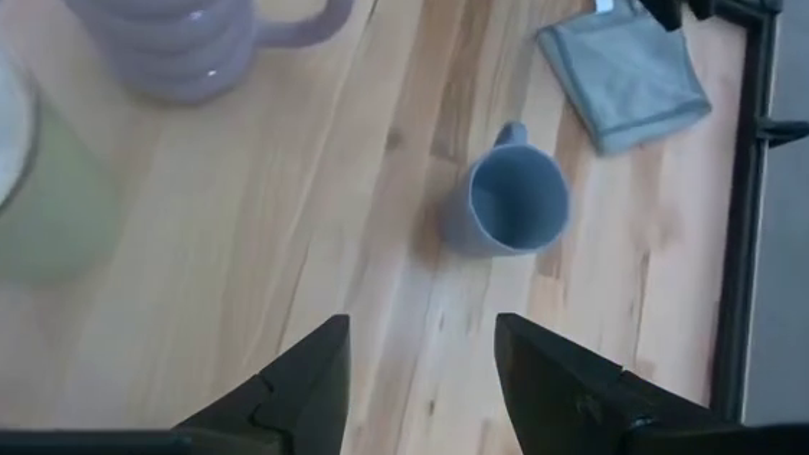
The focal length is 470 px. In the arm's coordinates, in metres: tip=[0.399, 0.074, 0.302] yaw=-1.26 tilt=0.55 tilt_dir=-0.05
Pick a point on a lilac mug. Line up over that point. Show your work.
Lilac mug: at (177, 36)
Going straight down, the gripper lands at: (314, 324)
Offset right in the image ~ -0.083 m
Offset up in the image ~ 0.131 m
Image right, in the arm's axes = (cos(yaw), sin(yaw)) = (cos(-1.26), sin(-1.26)) = (0.306, -0.952)
Image up, in the arm's axes = (-sin(yaw), cos(yaw)) = (0.952, 0.306)
Move = offset right * image right + offset up * image up = -0.083 * (0.306, -0.952) + 0.131 * (0.952, 0.306) = (0.099, 0.119) m
Target = tip + move = (0.399, 0.074) + (0.099, 0.119) = (0.498, 0.193) m
Length of the move = sqrt(0.099**2 + 0.119**2) = 0.155 m
Lined up before the move (within 0.02 m)? 0.155 >= 0.02, so no
